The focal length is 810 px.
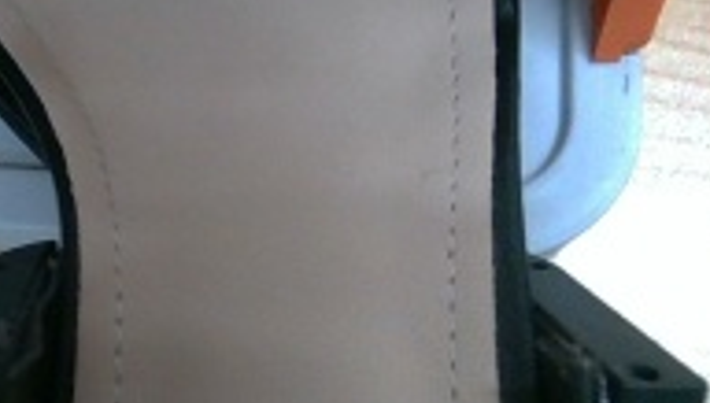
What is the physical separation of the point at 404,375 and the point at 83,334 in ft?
0.10

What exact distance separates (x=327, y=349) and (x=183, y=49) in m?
0.04

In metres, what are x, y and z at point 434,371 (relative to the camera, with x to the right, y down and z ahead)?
(0.007, 0.015, 0.074)

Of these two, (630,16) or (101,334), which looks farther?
(630,16)

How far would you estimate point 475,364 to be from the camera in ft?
0.25

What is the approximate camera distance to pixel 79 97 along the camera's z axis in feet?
0.27

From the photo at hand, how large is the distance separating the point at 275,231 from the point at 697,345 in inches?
2.95

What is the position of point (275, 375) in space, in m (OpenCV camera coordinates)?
(-0.007, 0.016, 0.071)

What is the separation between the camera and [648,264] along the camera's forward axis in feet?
0.42

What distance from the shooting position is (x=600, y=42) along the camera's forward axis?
12.1cm

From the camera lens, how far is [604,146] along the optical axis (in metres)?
0.12

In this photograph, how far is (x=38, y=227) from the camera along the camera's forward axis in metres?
0.10

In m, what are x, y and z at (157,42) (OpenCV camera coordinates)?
(-0.021, -0.017, 0.086)

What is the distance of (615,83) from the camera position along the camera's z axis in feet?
0.40

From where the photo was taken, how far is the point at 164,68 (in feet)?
0.28

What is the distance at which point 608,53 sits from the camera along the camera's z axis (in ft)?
0.40

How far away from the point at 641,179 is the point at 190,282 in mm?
81

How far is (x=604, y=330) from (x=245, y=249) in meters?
0.03

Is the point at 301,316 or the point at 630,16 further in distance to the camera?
the point at 630,16
